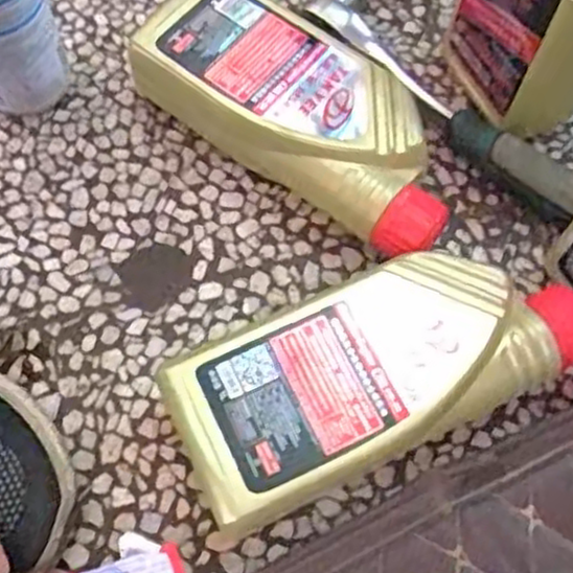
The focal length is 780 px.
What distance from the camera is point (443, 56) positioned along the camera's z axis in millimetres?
584

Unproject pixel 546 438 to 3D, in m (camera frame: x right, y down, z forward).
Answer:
(0.148, 0.086, 0.459)

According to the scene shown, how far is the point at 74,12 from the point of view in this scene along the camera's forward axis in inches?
23.69

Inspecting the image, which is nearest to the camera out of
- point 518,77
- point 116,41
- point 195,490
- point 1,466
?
point 1,466

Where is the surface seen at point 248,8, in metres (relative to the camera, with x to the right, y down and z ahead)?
(-0.026, -0.190, 0.527)

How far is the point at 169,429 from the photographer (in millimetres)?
476

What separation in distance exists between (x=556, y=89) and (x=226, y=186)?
23.5 centimetres

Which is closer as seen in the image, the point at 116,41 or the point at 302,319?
the point at 302,319

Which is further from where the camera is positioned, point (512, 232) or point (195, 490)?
point (512, 232)

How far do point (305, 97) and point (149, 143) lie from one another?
0.126 metres

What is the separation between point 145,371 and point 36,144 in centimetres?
19.1

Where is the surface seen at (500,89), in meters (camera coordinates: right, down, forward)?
(0.148, -0.137, 0.543)

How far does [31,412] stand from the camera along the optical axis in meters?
0.454

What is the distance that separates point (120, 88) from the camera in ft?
1.881

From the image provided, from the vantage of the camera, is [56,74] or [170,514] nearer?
[170,514]

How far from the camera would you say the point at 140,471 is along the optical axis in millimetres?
468

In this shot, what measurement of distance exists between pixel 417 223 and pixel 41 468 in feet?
0.853

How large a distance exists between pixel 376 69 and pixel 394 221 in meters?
0.115

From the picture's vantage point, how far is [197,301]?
512 millimetres

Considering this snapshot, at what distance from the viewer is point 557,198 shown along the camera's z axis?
0.517 metres

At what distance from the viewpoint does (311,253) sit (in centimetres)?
52.7

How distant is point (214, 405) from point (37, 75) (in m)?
0.270

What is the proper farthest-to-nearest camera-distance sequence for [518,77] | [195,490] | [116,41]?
[116,41], [518,77], [195,490]
